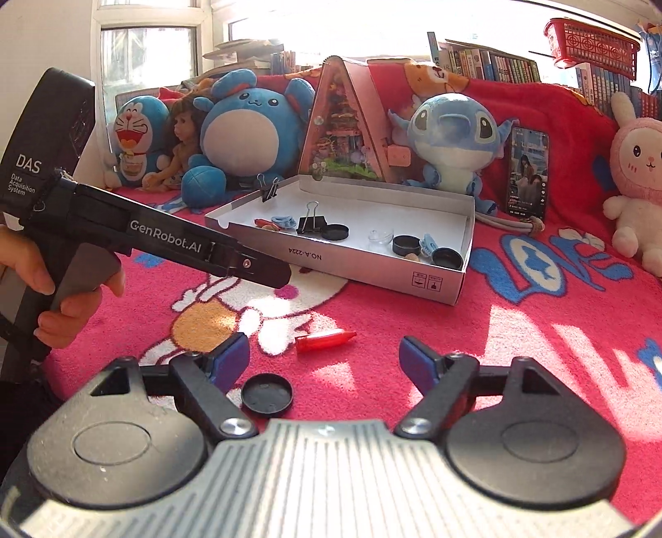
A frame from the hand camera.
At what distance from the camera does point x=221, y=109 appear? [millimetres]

505 mm

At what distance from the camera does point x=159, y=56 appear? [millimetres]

708 mm

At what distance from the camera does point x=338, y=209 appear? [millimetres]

463 mm

